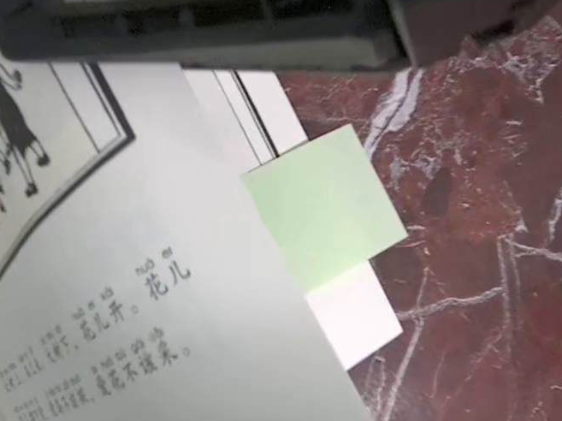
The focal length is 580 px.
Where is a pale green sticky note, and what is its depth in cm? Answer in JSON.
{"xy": [329, 216], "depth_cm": 27.5}
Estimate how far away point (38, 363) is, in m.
0.166
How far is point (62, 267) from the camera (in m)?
0.139
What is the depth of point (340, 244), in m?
0.273
